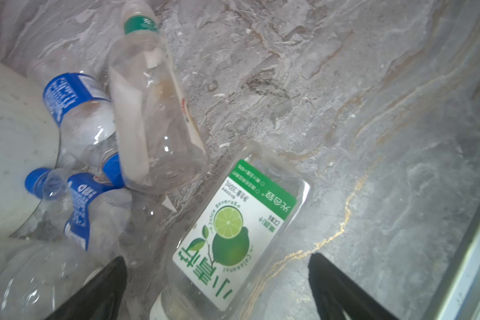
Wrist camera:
* **the white cap at (157,307) lateral displacement from the fingertips (inches; count right as positive):** -1.8
* **in-hand camera vertical offset from the gripper's centerline to the white cap at (157,307) (inches; count down as positive):** +2.9
* **end effector tip to the blue-capped bottle at (78,104) distance (inches):** 7.0
* **axial distance tip to the white cap at (157,307) (inches):** 0.8
